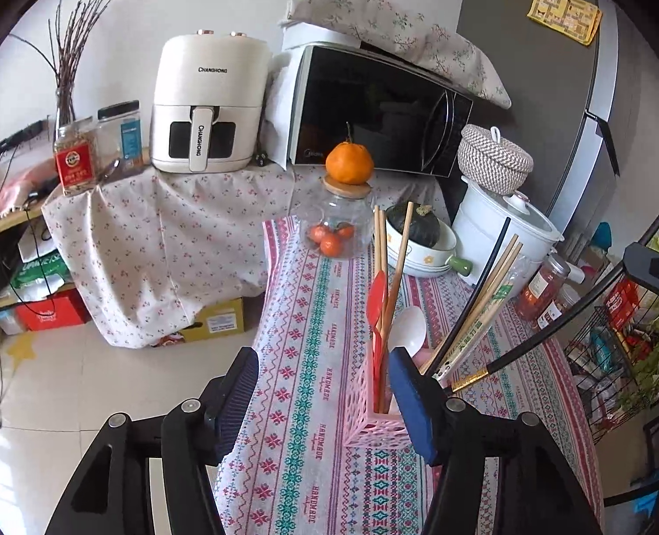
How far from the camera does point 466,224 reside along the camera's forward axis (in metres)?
0.49

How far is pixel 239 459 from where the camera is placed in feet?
0.67

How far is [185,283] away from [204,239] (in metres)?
0.11

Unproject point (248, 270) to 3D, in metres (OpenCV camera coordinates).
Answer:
(-0.204, 0.007, 0.653)

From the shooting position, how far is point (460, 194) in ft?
2.34

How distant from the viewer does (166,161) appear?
0.42m

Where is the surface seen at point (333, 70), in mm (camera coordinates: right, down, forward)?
(8, -360, 394)

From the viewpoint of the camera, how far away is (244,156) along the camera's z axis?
512 millimetres

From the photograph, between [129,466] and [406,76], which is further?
[406,76]

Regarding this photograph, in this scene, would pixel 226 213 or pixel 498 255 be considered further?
pixel 226 213

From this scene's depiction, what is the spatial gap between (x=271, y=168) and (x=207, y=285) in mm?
304

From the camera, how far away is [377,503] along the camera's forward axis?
18.9 cm

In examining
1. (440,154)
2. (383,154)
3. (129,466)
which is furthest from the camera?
(440,154)

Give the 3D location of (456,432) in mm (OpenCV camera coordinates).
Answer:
(36, 46, 59)

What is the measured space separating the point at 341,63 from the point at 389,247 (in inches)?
14.20

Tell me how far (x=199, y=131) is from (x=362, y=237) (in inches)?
14.63

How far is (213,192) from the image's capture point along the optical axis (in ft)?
1.63

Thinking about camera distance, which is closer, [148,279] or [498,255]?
[498,255]

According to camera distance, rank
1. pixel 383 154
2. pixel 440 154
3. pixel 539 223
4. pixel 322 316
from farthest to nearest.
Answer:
pixel 440 154 > pixel 383 154 > pixel 539 223 > pixel 322 316

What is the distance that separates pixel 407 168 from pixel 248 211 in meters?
0.40

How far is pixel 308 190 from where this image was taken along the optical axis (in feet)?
1.94

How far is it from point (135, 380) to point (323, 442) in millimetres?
549

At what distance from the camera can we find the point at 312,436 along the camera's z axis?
242 mm
